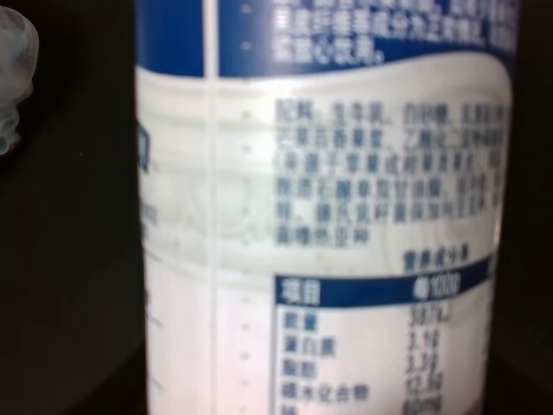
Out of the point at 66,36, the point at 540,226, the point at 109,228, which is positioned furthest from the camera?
the point at 66,36

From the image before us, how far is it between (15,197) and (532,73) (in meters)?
0.349

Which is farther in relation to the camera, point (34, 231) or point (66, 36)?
point (66, 36)

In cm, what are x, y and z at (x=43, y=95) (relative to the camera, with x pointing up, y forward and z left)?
(8.2, 37.7, 16.9)

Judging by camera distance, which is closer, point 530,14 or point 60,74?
point 530,14

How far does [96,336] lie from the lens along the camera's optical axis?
330mm

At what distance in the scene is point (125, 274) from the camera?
0.339 m

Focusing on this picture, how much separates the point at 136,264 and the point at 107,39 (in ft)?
0.553

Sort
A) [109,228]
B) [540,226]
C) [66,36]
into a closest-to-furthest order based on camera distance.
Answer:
[540,226] → [109,228] → [66,36]

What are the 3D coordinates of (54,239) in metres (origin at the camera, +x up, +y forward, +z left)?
(-0.019, 0.349, 0.150)

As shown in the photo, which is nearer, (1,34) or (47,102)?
(1,34)

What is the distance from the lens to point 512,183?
0.323 metres

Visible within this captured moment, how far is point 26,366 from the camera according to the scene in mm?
329

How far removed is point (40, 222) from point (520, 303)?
0.307m

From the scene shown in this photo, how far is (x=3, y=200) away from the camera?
35.8 centimetres

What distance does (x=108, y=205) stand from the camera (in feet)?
1.155

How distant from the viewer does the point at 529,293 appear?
0.309 meters

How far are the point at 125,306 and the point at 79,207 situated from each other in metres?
0.076

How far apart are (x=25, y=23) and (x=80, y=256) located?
0.527 feet

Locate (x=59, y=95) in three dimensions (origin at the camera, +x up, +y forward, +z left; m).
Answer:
(0.082, 0.376, 0.158)

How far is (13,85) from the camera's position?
342 millimetres

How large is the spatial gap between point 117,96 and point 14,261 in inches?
5.16

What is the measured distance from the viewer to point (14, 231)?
35.2cm
